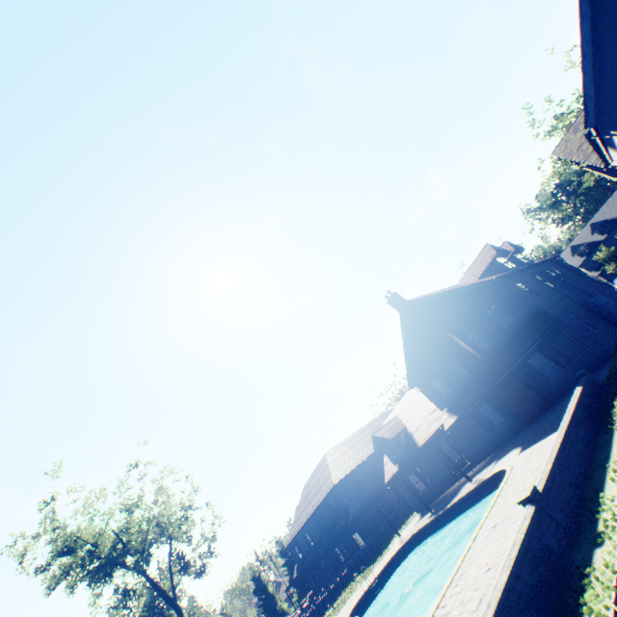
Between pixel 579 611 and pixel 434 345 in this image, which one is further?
pixel 434 345

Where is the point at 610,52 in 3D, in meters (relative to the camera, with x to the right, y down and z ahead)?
(11.80, -10.00, 12.05)

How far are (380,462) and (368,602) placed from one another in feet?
81.5

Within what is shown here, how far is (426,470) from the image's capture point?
25.8 m

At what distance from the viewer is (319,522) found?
40.8 meters

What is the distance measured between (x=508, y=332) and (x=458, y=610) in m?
15.7

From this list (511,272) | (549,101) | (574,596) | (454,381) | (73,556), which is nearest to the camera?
(574,596)

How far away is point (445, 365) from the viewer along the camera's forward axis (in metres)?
24.0

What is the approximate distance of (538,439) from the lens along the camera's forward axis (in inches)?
588

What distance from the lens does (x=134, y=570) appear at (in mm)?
27641

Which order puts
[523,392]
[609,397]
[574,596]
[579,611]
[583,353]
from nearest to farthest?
[579,611] < [574,596] < [609,397] < [583,353] < [523,392]

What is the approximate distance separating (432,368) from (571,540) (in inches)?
689

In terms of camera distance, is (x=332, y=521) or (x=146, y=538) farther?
(x=332, y=521)

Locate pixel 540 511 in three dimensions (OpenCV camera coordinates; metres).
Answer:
(5.27, 4.61, 7.02)

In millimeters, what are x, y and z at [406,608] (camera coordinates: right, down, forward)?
(6146, 18860, 19375)

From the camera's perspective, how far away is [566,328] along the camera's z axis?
17375 millimetres

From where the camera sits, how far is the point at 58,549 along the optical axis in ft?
88.1

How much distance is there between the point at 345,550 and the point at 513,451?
93.6 ft

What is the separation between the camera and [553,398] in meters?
18.4

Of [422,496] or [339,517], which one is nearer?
[422,496]

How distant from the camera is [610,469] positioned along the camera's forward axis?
24.9 feet

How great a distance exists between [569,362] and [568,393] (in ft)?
5.85

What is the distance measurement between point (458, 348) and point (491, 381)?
2.82 metres
